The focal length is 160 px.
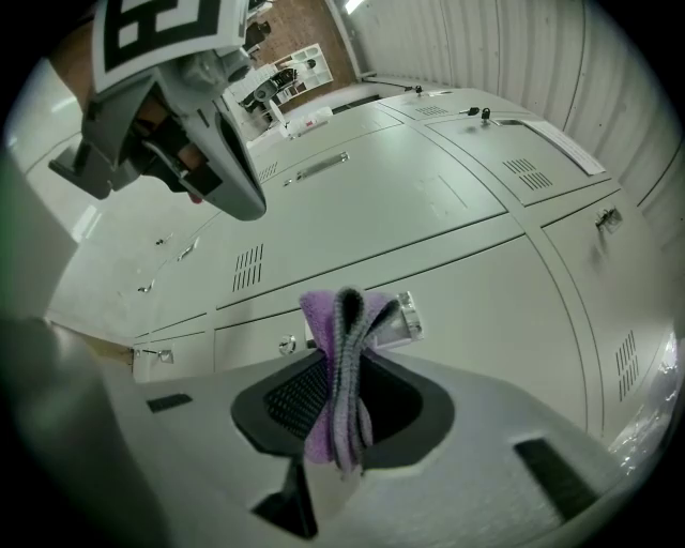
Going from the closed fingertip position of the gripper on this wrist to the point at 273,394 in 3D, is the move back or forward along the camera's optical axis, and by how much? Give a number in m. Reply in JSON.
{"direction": "back", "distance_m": 0.054}

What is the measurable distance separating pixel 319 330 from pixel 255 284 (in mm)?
147

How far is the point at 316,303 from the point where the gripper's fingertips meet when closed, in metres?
0.03

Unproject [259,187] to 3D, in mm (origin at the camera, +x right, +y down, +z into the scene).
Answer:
(-78, -75, 129)

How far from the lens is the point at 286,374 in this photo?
66 millimetres

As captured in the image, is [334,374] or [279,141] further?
[279,141]

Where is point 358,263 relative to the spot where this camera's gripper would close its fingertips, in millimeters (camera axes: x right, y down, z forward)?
(21, -59, 59)

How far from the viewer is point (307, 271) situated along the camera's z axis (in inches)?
7.21

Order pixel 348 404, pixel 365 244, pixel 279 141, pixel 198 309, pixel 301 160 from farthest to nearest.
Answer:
1. pixel 279 141
2. pixel 301 160
3. pixel 198 309
4. pixel 365 244
5. pixel 348 404

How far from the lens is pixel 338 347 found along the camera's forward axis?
3.60 inches

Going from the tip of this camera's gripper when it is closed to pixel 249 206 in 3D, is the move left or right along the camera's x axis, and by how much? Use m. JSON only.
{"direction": "left", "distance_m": 0.069}

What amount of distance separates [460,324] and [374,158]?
262 millimetres

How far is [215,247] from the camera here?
29.1 cm

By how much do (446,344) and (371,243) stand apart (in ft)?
0.39

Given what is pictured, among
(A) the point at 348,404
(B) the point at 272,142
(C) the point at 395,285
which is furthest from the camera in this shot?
(B) the point at 272,142

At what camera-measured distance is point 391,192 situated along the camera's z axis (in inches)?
7.51

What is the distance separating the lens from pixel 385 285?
0.482 ft

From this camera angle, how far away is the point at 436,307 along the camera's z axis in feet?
0.41

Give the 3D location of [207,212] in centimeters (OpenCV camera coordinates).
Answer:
(-45.3, -18.9, 42.1)

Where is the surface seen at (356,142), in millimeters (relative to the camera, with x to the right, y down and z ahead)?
(26, -255, 275)

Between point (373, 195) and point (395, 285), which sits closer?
point (395, 285)

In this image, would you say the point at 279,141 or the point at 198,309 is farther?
the point at 279,141

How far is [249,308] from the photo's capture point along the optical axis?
19.1cm

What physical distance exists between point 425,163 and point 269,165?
0.40m

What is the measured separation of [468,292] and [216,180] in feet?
0.68

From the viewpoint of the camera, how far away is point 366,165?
23.1cm

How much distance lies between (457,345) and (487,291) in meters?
0.05
